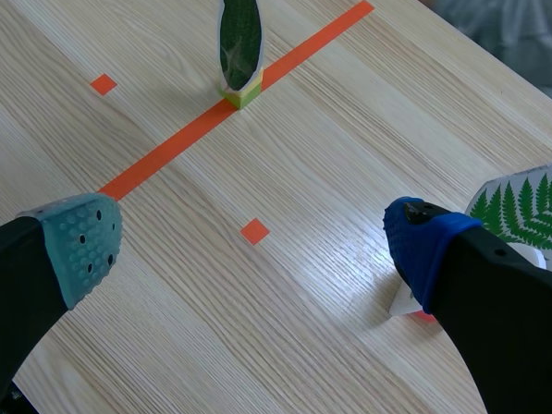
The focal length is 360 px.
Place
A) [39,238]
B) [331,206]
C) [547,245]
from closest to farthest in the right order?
[39,238]
[547,245]
[331,206]

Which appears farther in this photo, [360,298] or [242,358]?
[360,298]

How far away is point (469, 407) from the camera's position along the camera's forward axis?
301mm

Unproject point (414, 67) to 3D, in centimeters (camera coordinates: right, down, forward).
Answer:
(17.0, -17.1, 43.4)

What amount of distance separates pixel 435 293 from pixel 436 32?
476 millimetres

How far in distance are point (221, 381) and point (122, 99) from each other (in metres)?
0.283

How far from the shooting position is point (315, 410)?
287 millimetres

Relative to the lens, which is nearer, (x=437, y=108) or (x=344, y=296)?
(x=344, y=296)

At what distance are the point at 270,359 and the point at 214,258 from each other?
0.319 feet

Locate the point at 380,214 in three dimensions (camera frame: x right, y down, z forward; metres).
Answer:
(0.104, 0.008, 0.356)

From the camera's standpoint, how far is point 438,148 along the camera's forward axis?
0.395 metres

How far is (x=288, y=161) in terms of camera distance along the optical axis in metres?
0.365

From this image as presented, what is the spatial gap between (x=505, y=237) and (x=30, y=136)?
1.429 ft

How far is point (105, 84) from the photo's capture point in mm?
371

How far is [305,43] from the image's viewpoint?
1.397 ft

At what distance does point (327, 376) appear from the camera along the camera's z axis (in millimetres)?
297

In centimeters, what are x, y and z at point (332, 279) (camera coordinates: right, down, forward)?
(5.1, 6.5, 32.7)

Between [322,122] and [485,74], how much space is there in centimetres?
24.0

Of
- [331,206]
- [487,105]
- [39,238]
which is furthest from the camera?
[487,105]

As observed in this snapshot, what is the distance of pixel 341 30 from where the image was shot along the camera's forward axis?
17.35 inches

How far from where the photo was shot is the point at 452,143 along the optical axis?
400 mm

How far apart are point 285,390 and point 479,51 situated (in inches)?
18.53

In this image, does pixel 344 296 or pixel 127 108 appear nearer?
pixel 344 296
